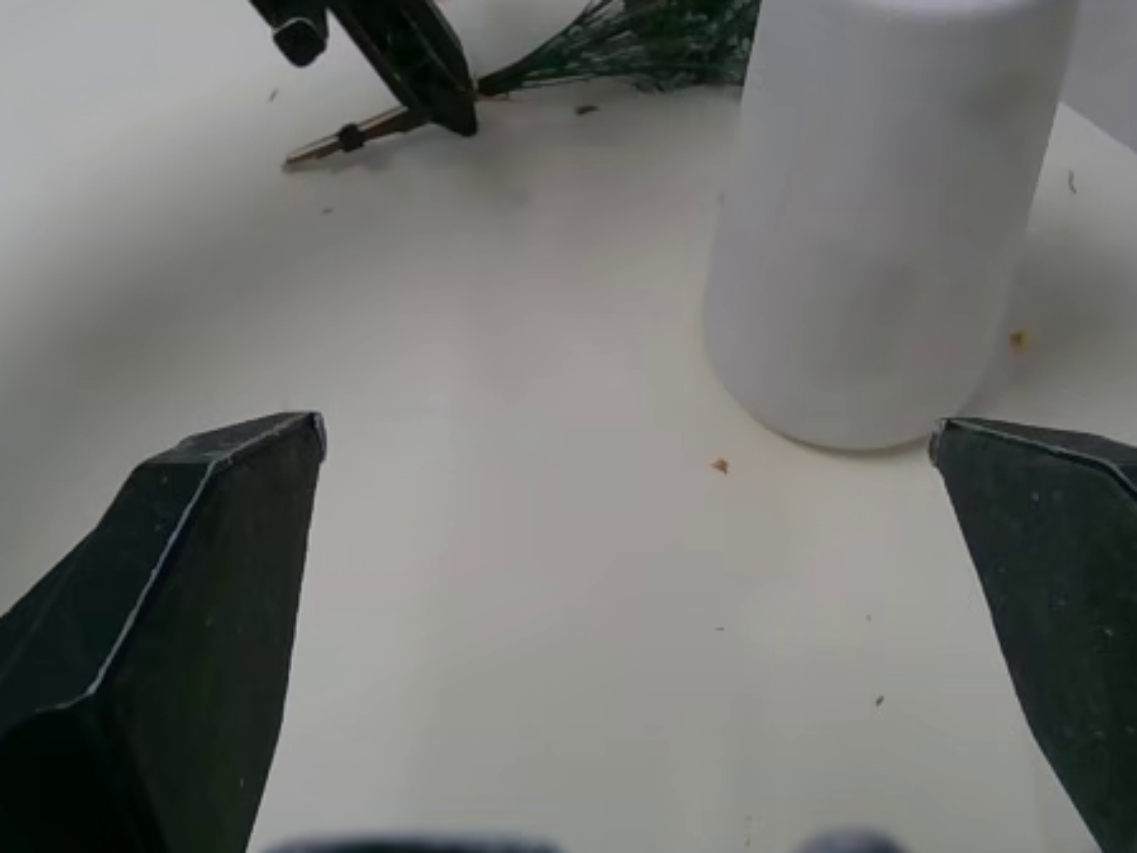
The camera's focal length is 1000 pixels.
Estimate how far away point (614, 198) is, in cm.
34.7
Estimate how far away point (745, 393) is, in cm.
29.1
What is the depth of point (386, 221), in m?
0.348
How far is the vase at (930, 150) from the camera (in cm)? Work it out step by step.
Physical span ≈ 7.1 cm
Endpoints: (742, 108), (1036, 174)
Apparent span = √((1036 - 742)² + (174 - 108)²) = 301 px
Depth = focal length × physical span / apparent span = 1000 × 7.1 / 301 = 23.6 cm
